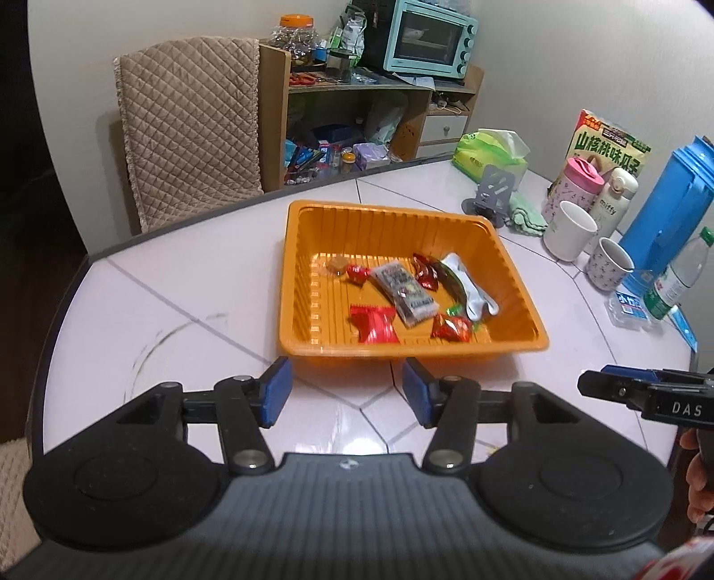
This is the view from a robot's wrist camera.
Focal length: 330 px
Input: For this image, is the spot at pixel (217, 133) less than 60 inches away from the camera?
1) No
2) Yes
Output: 2
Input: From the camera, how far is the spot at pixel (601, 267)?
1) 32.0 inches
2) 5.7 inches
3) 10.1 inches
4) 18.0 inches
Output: 4
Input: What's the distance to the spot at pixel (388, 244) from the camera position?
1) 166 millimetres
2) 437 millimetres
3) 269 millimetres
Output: 2
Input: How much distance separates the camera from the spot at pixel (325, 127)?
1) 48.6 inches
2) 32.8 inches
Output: 1
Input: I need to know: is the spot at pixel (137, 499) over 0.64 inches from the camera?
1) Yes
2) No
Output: 1
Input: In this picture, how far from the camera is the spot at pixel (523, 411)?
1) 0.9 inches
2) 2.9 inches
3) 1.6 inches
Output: 2
